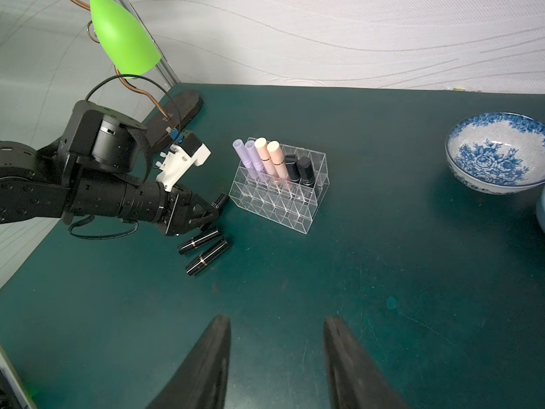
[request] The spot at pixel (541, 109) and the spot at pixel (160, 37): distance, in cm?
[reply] 84.2 centimeters
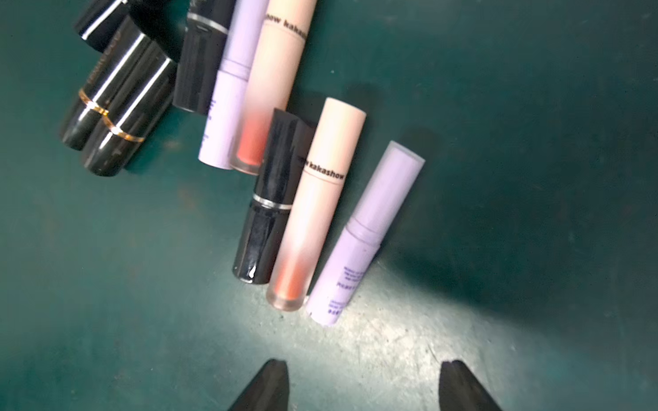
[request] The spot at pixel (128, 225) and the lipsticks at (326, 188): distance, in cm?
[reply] 14.1 centimeters
